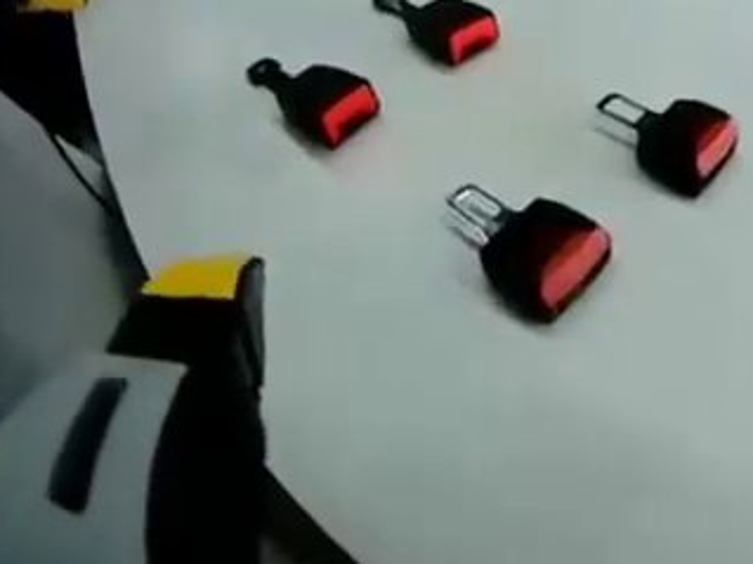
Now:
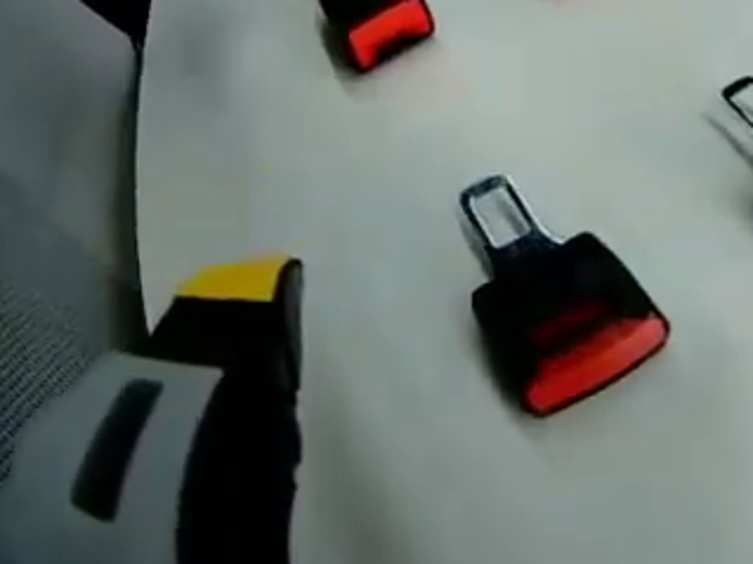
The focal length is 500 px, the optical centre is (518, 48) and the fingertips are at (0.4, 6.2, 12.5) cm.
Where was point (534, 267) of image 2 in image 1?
[511, 219]
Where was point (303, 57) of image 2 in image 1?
[272, 145]
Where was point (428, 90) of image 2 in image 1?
[385, 151]
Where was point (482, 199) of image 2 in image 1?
[462, 199]
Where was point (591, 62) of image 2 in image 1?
[499, 108]
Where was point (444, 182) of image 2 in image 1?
[419, 205]
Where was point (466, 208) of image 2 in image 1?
[454, 207]
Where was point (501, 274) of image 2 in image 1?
[493, 237]
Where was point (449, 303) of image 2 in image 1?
[450, 270]
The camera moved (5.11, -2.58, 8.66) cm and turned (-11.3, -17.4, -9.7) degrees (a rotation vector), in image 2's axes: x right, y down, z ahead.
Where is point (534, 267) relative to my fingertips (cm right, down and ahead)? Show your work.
Match in image 1: (511, 219)
Lens distortion: large, but it has little effect on this depth
With the camera's turn undone = (511, 219) rotated by (11.3, 17.4, 9.7) degrees = (643, 128)
Parallax in y = 128 - 267 = -139 px
Pixels from centre = 128 - 48 = 80 px
Depth = (focal length * move down - pixels from centre * move ahead) / parallax = (500 * (-2.58) - 80 * 8.66) / (-139) = (-1290 - 692.8) / (-139) = -1982.8 / (-139) = 14.3 cm
Right of the camera ≈ 0.5 cm
Down from the camera ≈ 6.7 cm
From the fingertips = (right, down, depth) - fingertips = (0.5, 6.7, 14.3) - (0.4, 6.2, 12.5) = (0.1, 0.5, 1.8) cm
If I closed now, would that point be between the fingertips? no
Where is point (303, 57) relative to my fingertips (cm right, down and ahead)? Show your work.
Match in image 1: (272, 145)
Lens distortion: too large to triangulate
Depth by eye ≈ 27.0 cm
Right of the camera ≈ -12.5 cm
Down from the camera ≈ 0.5 cm
From the fingertips = (right, down, depth) - fingertips = (-12.5, 0.5, 27.0) - (0.4, 6.2, 12.5) = (-12.9, -5.7, 14.5) cm
If I closed now, would that point be between the fingertips? no
